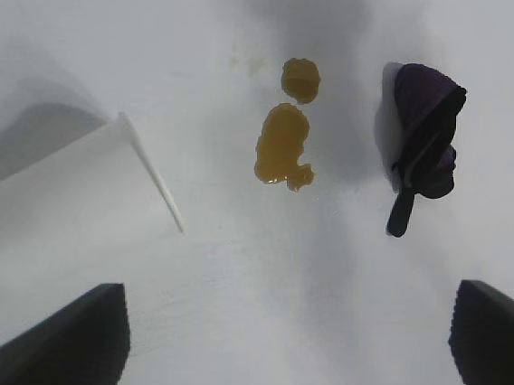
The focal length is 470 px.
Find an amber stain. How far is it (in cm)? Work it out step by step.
Location: (286, 126)
Endpoints: (278, 105), (284, 180)
Span in the image = √((284 - 278)² + (180 - 105)²) = 75 px
Actual span ≈ 4.8 cm
Depth = focal length × actual span / span in the image = 470 × 4.8 / 75 = 30.1 cm
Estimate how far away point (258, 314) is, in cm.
30.5
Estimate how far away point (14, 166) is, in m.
0.23
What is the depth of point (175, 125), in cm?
26.5
